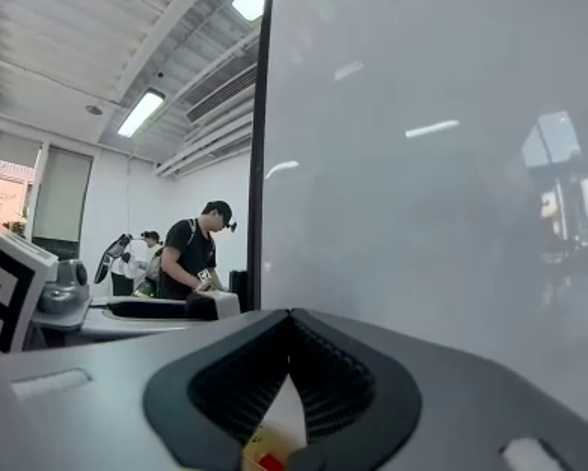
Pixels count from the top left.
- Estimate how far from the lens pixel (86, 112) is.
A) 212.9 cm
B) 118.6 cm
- A
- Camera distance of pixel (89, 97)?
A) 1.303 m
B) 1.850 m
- B
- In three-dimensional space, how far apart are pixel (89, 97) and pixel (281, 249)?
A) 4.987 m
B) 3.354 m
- B
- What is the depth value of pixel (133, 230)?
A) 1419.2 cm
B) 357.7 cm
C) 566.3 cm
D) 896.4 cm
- B
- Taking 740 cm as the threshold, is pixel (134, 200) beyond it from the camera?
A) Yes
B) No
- B
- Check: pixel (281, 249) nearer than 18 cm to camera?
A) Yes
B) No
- B
